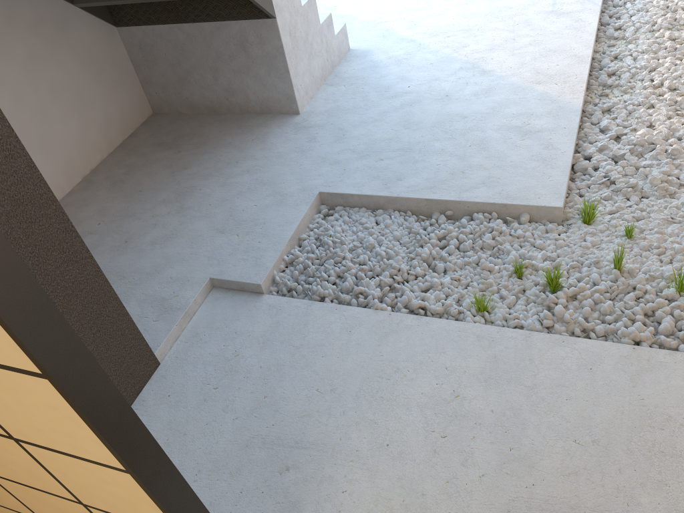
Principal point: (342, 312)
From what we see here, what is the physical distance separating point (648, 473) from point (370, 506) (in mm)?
852

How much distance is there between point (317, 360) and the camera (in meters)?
2.33

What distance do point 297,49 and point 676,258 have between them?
242 cm

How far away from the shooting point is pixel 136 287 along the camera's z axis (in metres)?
2.77

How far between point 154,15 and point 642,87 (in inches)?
114

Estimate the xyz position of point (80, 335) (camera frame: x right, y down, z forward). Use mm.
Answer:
(-911, 82, 2054)

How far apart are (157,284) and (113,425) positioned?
78.2 inches

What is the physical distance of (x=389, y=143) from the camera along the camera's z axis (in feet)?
10.7

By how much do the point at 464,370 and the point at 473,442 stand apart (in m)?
0.31

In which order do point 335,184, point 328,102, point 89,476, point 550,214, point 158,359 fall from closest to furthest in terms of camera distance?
1. point 89,476
2. point 158,359
3. point 550,214
4. point 335,184
5. point 328,102

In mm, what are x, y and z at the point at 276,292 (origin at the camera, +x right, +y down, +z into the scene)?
(-301, -92, 2724)

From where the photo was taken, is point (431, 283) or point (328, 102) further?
point (328, 102)

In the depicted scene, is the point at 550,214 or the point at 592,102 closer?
the point at 550,214

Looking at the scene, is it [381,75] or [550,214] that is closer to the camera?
[550,214]

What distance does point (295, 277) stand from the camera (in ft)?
8.92

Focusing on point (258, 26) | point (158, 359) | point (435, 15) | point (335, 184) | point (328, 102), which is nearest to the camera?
point (158, 359)

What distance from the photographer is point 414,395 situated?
7.00 feet

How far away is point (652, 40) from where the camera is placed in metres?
3.71

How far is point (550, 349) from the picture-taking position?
2.17 meters

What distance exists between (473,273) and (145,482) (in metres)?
1.87

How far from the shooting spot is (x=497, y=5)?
4.34 meters

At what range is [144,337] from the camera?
8.26 ft

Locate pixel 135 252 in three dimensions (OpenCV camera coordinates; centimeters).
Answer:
(-104, -30, 297)
